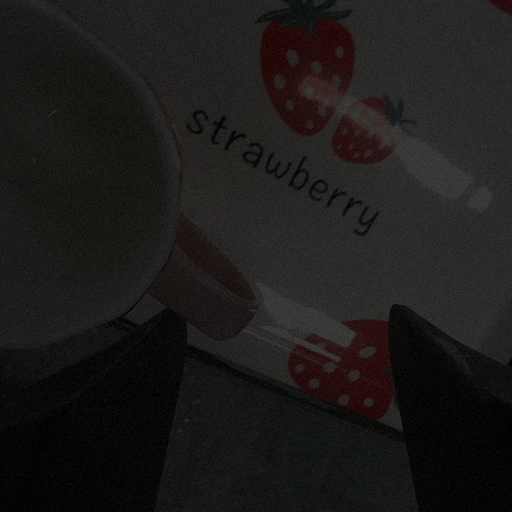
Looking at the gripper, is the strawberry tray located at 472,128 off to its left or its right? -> Right.
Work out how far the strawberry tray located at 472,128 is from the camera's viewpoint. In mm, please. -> 243 mm.
